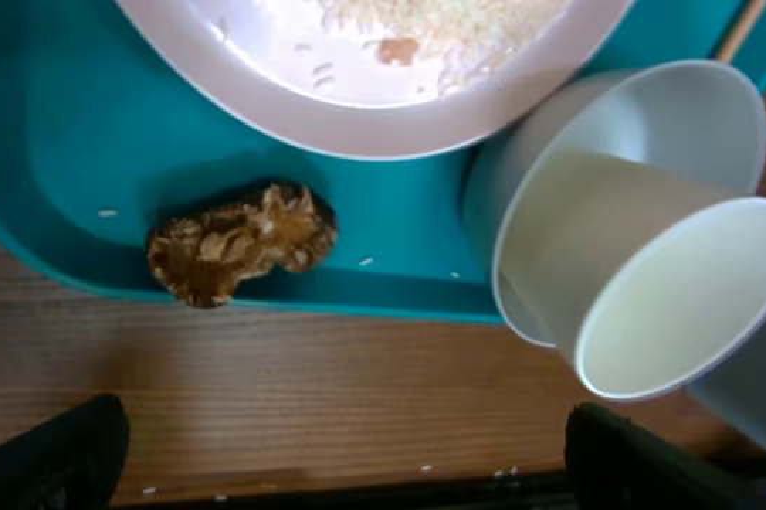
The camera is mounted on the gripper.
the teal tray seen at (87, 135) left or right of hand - left
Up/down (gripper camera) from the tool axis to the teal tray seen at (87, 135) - up
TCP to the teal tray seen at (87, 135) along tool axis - 8 centimetres
